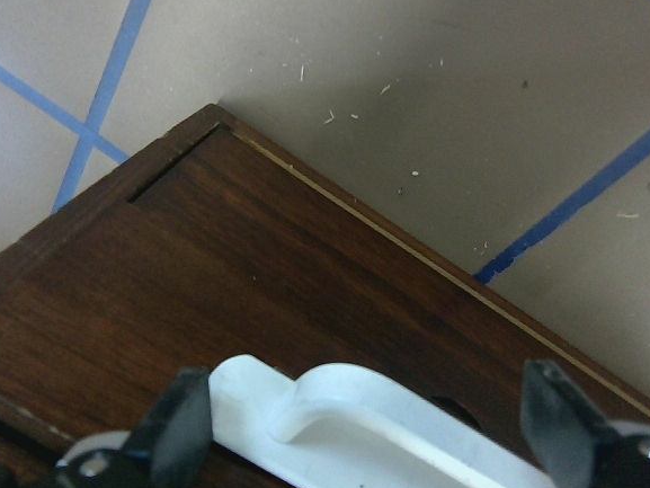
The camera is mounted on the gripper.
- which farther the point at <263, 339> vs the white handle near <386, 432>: the point at <263, 339>
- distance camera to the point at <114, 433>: 147 millimetres
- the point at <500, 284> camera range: 303 millimetres
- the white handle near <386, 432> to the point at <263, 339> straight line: 68 millimetres
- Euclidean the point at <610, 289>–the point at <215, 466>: 235 millimetres
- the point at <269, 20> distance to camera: 257 millimetres
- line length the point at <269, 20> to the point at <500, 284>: 190 millimetres
